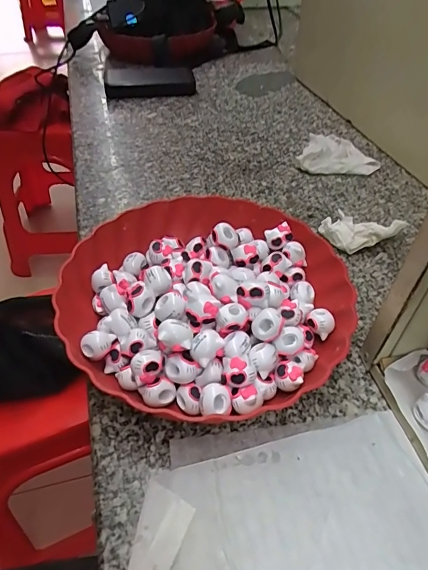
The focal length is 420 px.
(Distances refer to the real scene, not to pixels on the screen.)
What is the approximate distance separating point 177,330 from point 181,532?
13.0cm

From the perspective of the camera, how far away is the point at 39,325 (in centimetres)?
66.1

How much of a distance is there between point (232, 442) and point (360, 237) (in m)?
0.270

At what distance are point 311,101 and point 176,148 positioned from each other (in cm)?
31.8

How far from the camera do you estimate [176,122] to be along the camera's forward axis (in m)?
0.704

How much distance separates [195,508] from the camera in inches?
10.80

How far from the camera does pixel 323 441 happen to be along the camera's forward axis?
30.7 centimetres

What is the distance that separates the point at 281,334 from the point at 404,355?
0.101 meters

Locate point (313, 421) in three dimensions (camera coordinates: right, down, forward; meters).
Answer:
(0.077, 0.105, 0.325)

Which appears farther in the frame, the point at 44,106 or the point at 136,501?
the point at 44,106

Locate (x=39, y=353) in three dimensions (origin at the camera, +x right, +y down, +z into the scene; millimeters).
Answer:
(-253, 99, 610)

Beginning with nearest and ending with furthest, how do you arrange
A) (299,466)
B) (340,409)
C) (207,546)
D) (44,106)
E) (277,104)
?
(207,546) < (299,466) < (340,409) < (277,104) < (44,106)

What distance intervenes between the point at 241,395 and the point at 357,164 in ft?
1.436

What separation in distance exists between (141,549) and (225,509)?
0.056 meters

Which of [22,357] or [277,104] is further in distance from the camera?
[277,104]

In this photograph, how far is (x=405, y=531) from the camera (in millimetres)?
271

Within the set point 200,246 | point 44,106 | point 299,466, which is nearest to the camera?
point 299,466

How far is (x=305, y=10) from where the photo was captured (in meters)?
0.893

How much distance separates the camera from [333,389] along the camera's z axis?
0.345 m

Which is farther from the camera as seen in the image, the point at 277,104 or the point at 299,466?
the point at 277,104

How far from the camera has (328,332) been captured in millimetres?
353

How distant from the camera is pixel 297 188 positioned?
0.565 metres

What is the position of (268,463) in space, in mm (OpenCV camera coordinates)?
(38, 126, 297)
